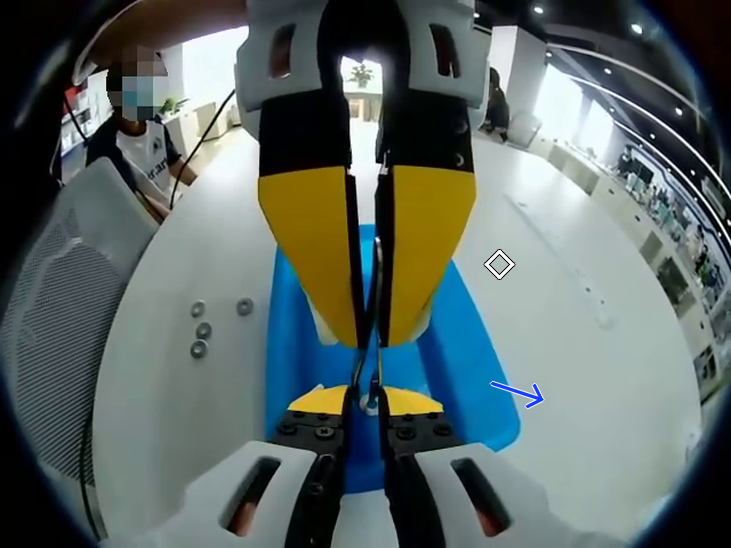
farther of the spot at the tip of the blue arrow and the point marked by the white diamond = the point marked by the white diamond
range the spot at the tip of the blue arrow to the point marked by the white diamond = 15.5 cm
